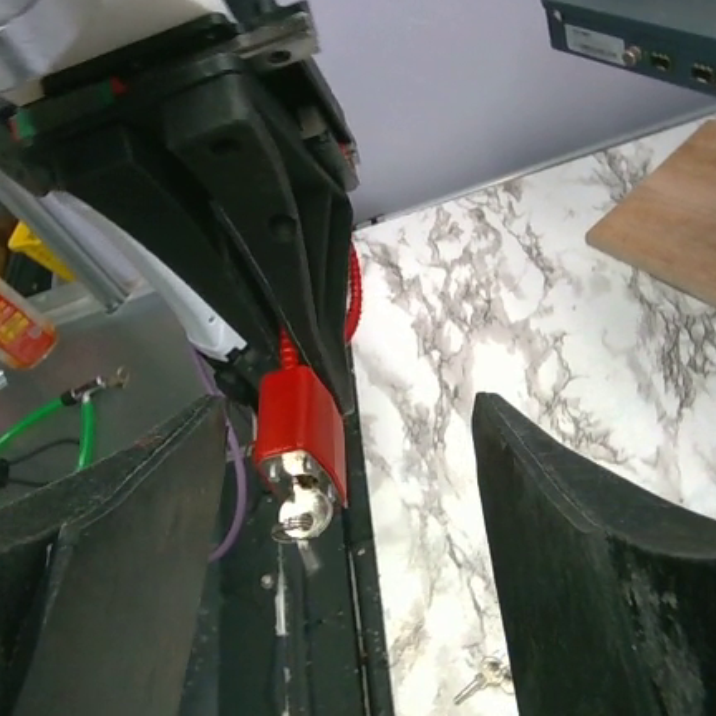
[request] What direction, left or right, puts the gripper in line with the small silver key at (494, 673)?
[reply] right
[request] Would the small silver key at (494, 673) remain out ahead of the end effector after it moves 4 cm forward? Reply YES or NO.
[reply] NO
